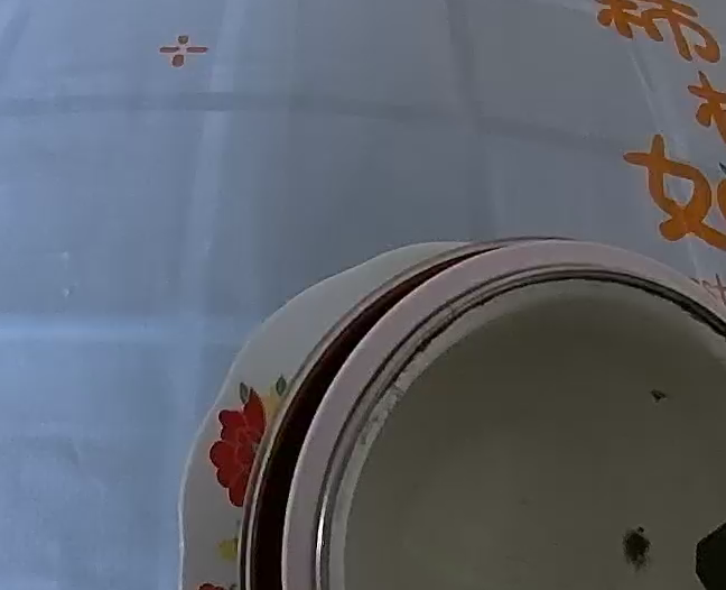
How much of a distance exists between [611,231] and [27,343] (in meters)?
0.23

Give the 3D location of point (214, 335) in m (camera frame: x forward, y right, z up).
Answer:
(0.228, -0.050, -0.013)

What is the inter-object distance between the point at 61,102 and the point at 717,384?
0.26m

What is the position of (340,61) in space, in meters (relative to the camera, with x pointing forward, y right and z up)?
(0.293, -0.009, 0.104)

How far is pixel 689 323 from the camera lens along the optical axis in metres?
0.13

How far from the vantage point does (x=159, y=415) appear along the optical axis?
213 mm

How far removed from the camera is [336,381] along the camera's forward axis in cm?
11.0

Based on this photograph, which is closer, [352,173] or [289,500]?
[289,500]

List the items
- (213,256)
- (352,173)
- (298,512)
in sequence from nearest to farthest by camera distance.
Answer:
(298,512) → (213,256) → (352,173)

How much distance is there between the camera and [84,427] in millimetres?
208

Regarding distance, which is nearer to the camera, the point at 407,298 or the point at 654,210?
the point at 407,298

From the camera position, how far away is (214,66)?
284 millimetres

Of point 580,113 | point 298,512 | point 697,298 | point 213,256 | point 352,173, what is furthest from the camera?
point 580,113

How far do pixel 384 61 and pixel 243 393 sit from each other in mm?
183

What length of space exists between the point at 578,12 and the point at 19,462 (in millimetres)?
336

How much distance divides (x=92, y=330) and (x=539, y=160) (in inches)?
7.40

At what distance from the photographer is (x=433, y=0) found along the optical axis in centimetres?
32.3

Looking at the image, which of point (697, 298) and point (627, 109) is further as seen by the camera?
point (627, 109)

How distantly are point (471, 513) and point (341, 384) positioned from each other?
60 millimetres

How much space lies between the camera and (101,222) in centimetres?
24.3

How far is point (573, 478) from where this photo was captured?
152 millimetres

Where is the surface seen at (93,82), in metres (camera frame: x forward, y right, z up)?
(0.275, -0.113, 0.098)

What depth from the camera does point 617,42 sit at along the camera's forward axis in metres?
0.33
